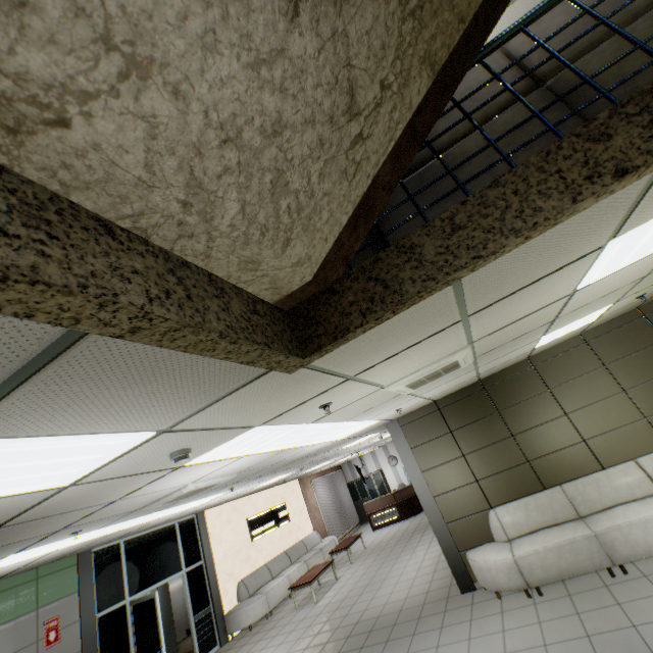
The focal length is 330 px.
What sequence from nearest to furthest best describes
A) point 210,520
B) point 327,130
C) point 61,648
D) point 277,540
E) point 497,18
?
point 327,130 → point 497,18 → point 61,648 → point 210,520 → point 277,540

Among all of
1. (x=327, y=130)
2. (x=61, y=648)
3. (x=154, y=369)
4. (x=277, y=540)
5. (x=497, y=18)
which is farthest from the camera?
(x=277, y=540)

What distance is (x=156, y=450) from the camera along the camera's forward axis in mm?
2438

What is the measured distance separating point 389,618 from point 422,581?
143 centimetres

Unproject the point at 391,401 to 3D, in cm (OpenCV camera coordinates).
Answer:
(94, 109, 475)

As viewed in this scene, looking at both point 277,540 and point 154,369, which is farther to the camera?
point 277,540

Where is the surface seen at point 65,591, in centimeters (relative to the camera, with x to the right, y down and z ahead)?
(-530, 538, 663)

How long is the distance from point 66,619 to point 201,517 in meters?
3.77

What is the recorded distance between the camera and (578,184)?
1.32m

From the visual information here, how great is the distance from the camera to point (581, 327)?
545cm

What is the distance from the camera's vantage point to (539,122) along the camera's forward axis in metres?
1.80

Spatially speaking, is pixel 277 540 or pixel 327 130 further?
pixel 277 540

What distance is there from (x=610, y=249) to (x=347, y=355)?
200cm

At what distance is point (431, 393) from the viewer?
5688 mm

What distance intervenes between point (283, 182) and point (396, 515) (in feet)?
54.3

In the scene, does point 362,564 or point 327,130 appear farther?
point 362,564

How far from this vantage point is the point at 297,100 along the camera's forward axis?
42.9 inches

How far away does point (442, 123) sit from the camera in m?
2.07

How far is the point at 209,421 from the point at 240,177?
70.4 inches

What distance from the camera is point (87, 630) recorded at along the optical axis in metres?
6.60

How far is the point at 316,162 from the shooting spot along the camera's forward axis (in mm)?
1284

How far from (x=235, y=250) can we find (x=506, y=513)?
6981 millimetres

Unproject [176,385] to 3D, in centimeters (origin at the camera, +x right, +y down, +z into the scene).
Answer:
(-73, 28, 158)
